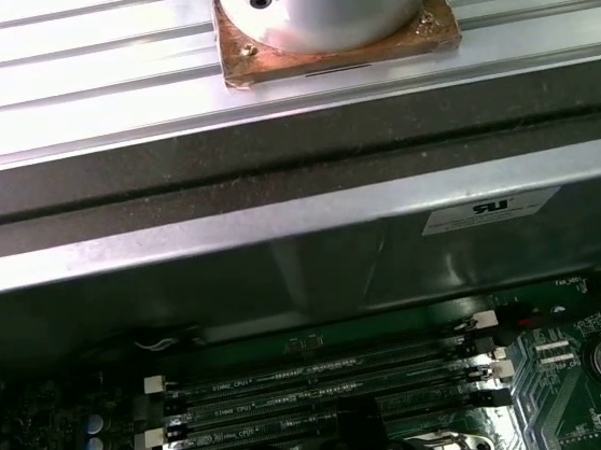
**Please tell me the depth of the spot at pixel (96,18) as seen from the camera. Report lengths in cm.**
31.3 cm.

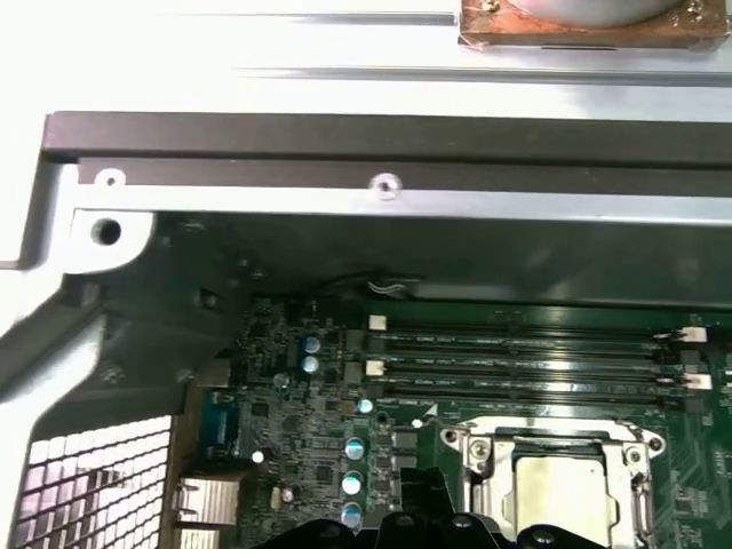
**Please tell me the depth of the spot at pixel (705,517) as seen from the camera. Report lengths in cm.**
20.0 cm.

